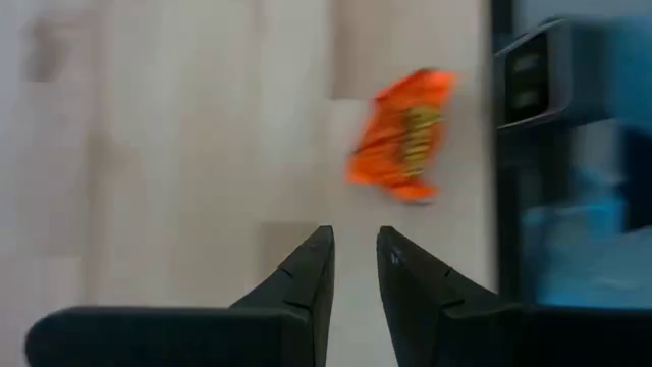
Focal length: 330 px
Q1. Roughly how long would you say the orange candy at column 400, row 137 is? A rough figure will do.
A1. About 6 centimetres.

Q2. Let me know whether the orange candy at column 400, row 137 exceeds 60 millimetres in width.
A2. No.

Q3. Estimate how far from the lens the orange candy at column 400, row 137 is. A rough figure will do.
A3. About 17 centimetres.

